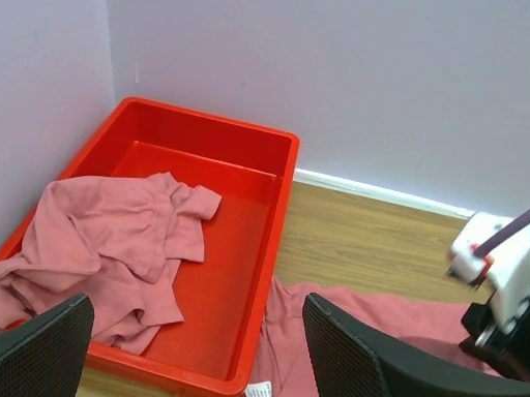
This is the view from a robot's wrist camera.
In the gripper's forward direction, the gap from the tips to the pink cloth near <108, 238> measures 23.8 cm.
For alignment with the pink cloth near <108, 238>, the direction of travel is left.
